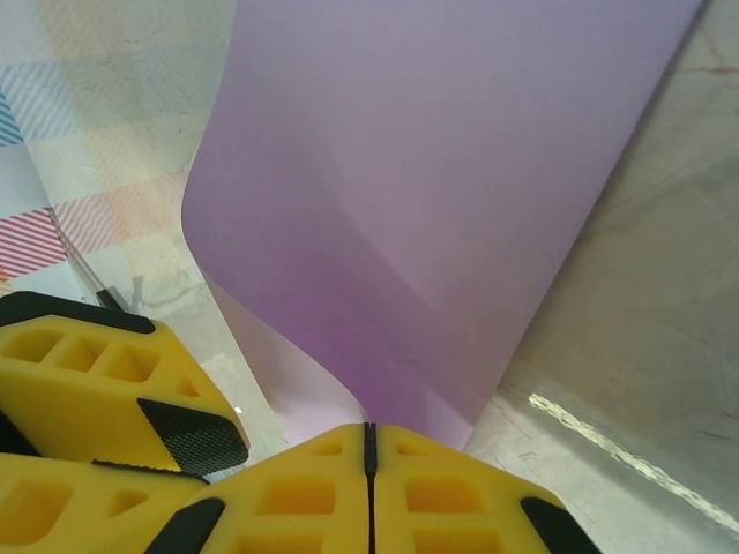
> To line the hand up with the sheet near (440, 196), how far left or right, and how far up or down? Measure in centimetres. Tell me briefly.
That's 1.3 cm right and 4.8 cm up.
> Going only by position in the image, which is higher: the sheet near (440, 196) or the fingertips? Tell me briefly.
In the image, the sheet near (440, 196) appears higher than the fingertips.
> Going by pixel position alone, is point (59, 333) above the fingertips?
Yes.
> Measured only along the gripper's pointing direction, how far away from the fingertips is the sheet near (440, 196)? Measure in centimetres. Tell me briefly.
Something like 1.6 cm.
